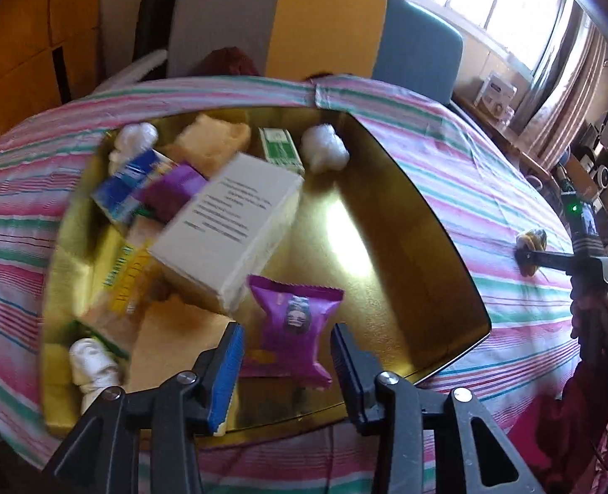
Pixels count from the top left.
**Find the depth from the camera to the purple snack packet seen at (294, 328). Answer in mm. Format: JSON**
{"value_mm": 130}

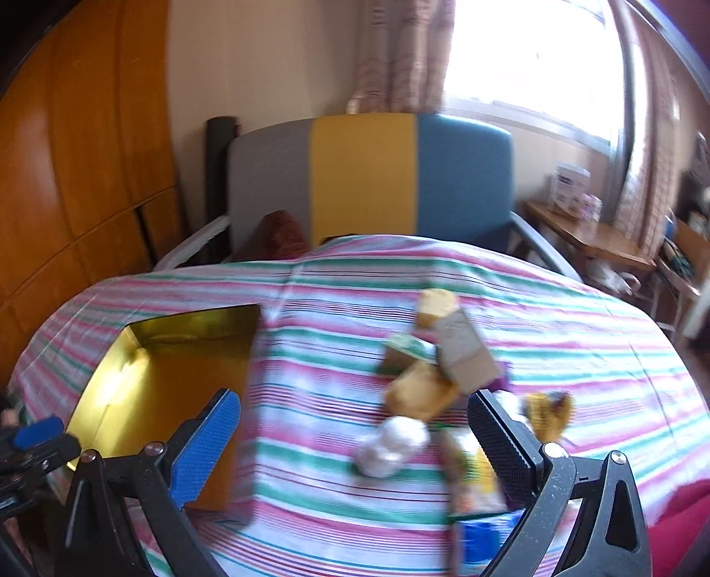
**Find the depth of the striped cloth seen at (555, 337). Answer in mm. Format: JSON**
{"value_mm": 360}

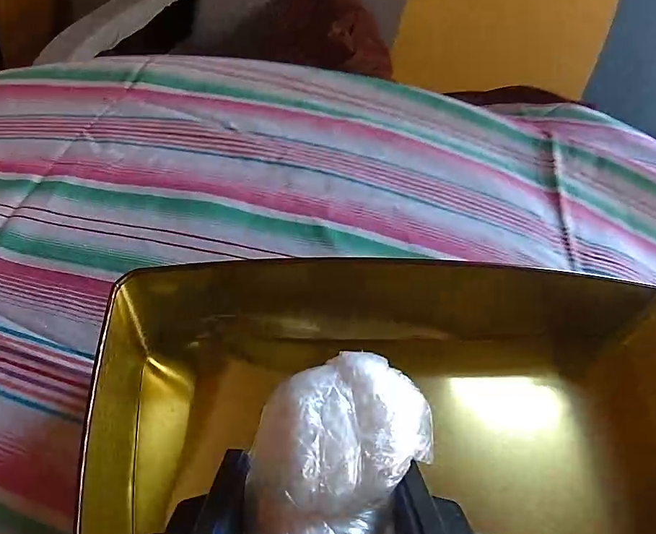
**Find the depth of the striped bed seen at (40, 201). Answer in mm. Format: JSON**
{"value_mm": 229}

